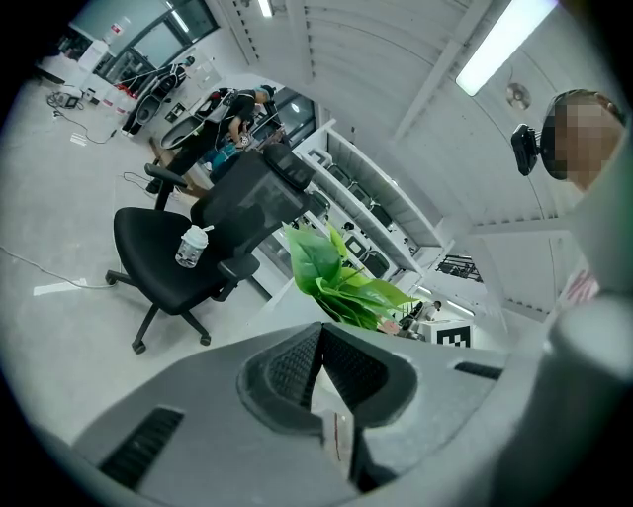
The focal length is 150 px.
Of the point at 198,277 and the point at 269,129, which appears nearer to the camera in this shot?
the point at 198,277

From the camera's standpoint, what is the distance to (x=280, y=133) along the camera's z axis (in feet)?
6.309

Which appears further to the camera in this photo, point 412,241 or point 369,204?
point 412,241

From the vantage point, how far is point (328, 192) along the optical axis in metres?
2.009

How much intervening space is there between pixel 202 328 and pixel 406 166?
3.617m

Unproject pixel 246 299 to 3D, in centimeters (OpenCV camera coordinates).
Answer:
(-73.0, 44.6, 132.8)

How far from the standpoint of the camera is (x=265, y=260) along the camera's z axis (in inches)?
80.52

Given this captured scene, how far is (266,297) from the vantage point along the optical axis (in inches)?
61.90

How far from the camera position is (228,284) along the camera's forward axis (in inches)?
21.21

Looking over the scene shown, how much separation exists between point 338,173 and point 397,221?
1124 millimetres

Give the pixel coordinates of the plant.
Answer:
[342,277]

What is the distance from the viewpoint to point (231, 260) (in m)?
0.432

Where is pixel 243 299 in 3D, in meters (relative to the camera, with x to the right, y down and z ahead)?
(-0.746, 0.438, 1.299)

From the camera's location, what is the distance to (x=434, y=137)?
149.8 cm

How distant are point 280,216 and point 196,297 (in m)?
0.543

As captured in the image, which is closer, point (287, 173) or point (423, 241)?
point (287, 173)

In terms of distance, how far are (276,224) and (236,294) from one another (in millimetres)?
936

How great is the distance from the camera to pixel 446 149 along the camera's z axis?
1491 millimetres
